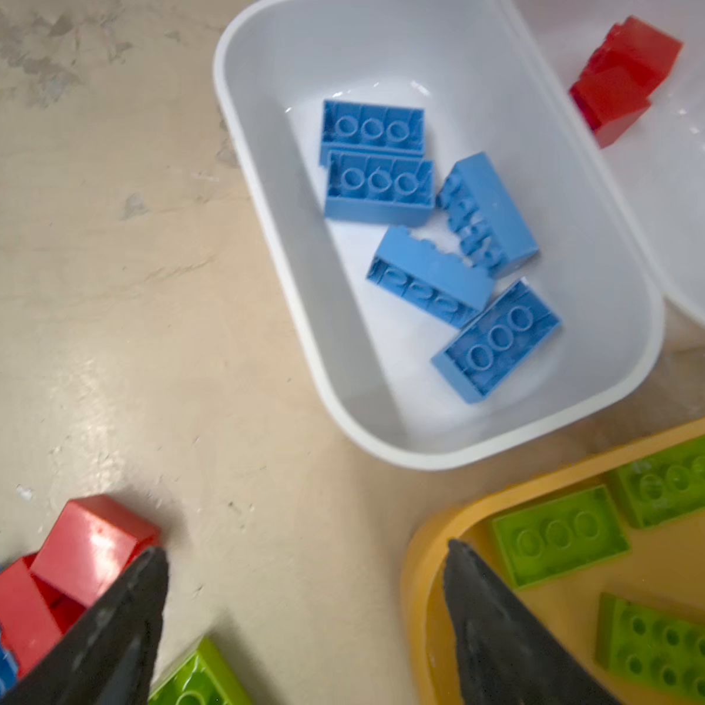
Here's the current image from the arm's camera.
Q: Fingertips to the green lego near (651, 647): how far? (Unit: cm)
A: roughly 21.4 cm
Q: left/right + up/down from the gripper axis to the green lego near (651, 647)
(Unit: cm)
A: It's 16.9 cm to the right and 12.2 cm down.
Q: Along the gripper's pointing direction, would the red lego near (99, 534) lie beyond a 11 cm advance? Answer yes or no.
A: no
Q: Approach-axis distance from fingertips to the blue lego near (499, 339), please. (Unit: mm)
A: Around 133 mm to go.
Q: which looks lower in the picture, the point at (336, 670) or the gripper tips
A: The point at (336, 670) is lower in the picture.
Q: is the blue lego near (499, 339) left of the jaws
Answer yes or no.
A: no
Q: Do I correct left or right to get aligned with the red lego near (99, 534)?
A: I'd say left.
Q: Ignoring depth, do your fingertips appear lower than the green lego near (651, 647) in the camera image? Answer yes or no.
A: No.
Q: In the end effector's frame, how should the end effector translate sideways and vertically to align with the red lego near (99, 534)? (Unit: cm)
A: The in-plane displacement from the gripper axis to the red lego near (99, 534) amounts to 9.3 cm to the left and 6.6 cm down.
